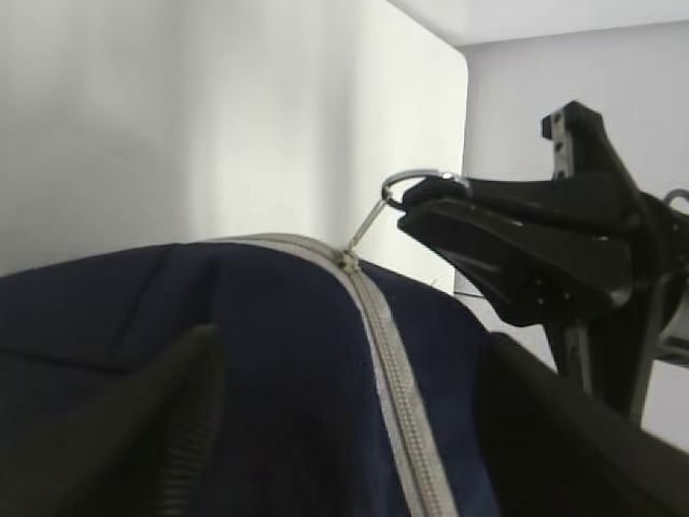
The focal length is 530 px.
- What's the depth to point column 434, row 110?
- About 55.1 centimetres from the camera.
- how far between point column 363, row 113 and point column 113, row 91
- I get 22.7 centimetres.
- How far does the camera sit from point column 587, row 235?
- Somewhere near 13.2 centimetres.
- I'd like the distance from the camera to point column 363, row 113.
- I'd estimate 43.0 centimetres.
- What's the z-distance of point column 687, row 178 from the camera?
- Maybe 54.8 centimetres.
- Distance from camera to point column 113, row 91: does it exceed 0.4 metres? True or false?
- False.
